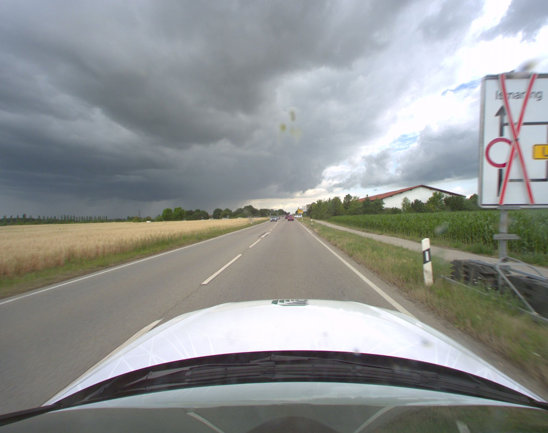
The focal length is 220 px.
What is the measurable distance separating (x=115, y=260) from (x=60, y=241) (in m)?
3.37

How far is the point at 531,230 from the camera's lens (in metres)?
7.91

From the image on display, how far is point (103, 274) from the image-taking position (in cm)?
695

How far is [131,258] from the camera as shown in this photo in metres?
9.50

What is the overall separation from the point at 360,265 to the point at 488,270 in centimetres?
356

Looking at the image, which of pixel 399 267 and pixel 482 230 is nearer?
pixel 399 267

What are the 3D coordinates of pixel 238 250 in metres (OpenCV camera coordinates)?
(-1.57, 1.53, 10.28)

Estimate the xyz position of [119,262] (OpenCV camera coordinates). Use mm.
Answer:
(-5713, 1697, 8671)

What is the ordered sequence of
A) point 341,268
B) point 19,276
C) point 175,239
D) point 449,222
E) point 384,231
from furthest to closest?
1. point 384,231
2. point 175,239
3. point 449,222
4. point 19,276
5. point 341,268

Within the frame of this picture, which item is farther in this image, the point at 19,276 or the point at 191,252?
the point at 191,252

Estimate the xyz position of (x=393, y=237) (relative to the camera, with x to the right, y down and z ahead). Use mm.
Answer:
(8698, 1523, 15712)

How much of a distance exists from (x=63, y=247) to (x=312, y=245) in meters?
10.1

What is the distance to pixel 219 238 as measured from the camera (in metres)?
17.8

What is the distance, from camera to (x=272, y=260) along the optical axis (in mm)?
7821

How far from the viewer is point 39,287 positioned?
5.84m

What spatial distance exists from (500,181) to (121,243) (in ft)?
43.7

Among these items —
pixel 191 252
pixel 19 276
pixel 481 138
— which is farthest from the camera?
pixel 191 252

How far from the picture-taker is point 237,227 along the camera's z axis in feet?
109

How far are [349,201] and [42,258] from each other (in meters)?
67.2

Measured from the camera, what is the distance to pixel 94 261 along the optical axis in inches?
338

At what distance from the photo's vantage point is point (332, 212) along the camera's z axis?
61.9 metres

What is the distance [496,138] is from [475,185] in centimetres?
77

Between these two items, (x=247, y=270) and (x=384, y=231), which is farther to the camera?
(x=384, y=231)
